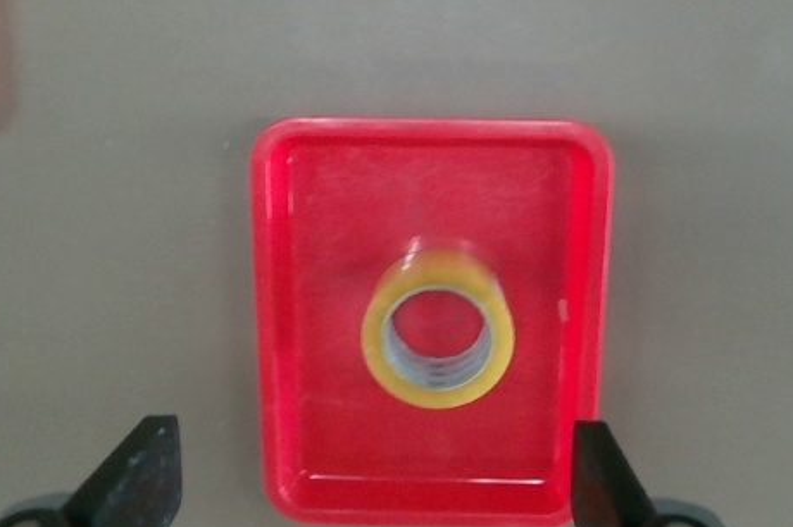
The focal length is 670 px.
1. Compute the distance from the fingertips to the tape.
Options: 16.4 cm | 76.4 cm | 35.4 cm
35.4 cm
